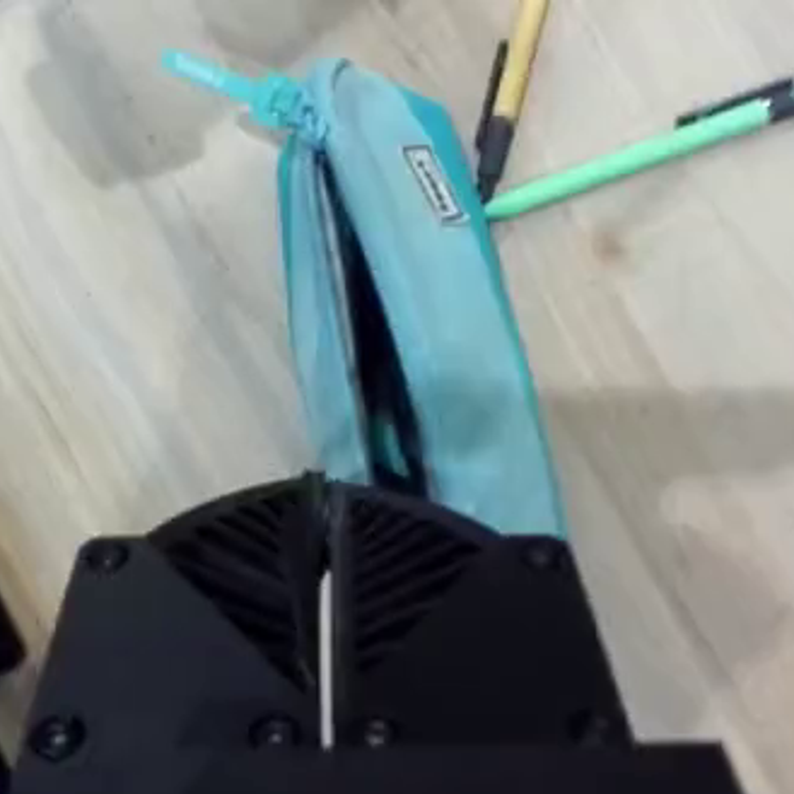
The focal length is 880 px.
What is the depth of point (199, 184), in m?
0.397
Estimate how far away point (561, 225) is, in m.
0.366
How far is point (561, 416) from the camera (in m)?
0.372
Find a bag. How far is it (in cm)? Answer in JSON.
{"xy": [406, 314], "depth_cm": 29.1}
